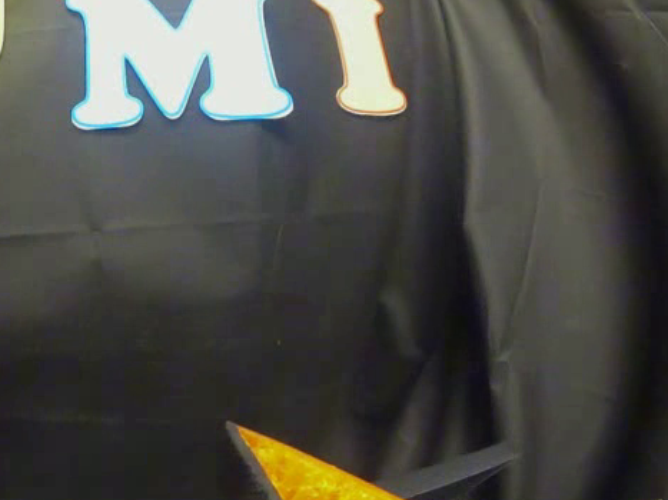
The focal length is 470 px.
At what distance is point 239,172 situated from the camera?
759 mm

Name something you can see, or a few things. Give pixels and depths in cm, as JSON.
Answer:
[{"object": "creased black cloth wall", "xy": [102, 265], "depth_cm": 67.9}]

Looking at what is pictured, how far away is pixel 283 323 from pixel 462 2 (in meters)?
0.841

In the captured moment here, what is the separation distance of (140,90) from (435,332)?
0.758m

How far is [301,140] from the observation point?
80.3 centimetres

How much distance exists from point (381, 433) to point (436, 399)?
0.519 feet

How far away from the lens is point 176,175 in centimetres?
71.3

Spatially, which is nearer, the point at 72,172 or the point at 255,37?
the point at 72,172

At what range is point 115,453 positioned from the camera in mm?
741

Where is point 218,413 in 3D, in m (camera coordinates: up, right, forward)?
(-0.356, -0.197, 0.823)

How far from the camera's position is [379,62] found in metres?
0.858

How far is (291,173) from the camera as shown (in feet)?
2.634

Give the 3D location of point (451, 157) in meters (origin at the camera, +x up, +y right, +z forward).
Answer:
(0.194, 0.242, 0.884)

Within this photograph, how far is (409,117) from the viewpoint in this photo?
2.969 ft

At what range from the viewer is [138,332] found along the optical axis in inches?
28.50

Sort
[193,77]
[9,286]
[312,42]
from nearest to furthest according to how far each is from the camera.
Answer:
[9,286] → [193,77] → [312,42]

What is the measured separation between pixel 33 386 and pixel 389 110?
0.880 metres

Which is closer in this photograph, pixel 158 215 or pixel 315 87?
pixel 158 215
